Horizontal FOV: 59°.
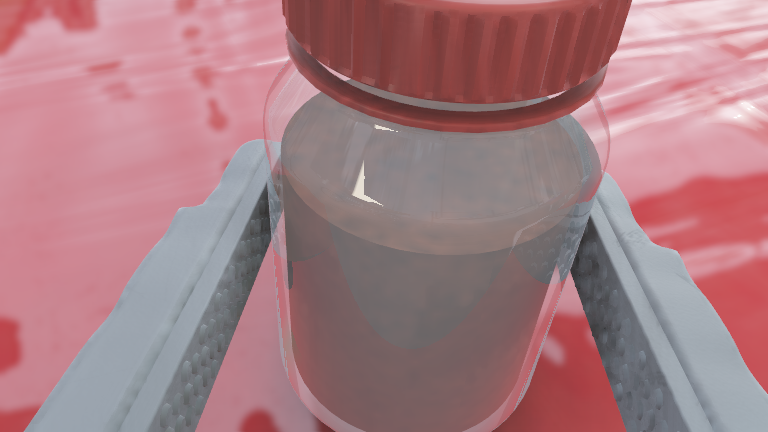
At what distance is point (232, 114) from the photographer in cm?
26.9

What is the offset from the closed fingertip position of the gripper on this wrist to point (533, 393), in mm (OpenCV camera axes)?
(31, 56, 14)

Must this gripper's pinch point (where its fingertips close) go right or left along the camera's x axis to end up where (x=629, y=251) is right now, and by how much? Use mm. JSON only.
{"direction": "right", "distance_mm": 36}

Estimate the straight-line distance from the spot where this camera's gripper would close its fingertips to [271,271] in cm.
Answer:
6.5

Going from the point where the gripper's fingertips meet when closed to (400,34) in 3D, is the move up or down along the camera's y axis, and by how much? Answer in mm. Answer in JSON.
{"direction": "up", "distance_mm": 17}

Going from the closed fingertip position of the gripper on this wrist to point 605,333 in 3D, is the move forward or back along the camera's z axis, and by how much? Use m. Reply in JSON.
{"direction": "back", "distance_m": 0.045}

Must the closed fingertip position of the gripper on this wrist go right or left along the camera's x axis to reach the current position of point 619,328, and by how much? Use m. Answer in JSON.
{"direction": "right", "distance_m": 0.031}

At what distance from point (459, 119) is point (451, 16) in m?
0.017

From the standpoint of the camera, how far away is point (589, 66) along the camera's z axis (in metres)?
0.104

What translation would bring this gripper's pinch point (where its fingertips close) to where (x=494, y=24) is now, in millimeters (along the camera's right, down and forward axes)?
(5, -18, -78)

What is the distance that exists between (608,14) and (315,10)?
43 mm

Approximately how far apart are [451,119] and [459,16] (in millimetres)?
17

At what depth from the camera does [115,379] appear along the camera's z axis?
87 millimetres

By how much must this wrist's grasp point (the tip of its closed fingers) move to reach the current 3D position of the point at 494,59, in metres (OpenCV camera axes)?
(0.006, -0.014, -0.074)

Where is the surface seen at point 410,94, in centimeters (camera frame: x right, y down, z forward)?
(0.4, -1.8, 9.8)

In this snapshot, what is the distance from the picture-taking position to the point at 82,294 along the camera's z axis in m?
0.198

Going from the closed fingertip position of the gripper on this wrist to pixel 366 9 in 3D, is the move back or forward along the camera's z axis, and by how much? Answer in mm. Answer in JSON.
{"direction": "back", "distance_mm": 75}

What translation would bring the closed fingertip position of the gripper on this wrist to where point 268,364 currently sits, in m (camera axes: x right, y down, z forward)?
(-0.041, 0.048, 0.016)

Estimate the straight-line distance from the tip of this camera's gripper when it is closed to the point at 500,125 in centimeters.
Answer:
6.7

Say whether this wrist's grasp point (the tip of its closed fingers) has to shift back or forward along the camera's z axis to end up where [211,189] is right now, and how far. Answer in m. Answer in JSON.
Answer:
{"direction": "forward", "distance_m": 0.067}
